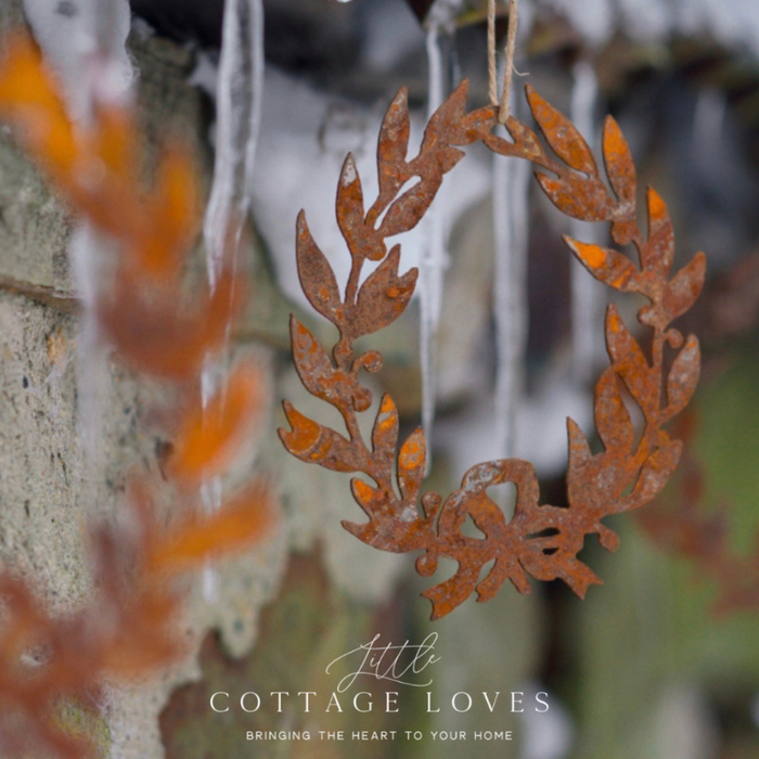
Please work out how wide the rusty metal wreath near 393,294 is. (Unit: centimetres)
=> 9.0 cm
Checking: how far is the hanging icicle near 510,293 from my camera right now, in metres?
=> 0.270 m
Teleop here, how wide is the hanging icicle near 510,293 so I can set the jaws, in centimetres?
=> 0.8 cm
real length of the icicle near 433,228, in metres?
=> 0.100 m
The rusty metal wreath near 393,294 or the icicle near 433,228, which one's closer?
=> The rusty metal wreath
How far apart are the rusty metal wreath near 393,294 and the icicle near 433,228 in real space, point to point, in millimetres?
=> 59 mm
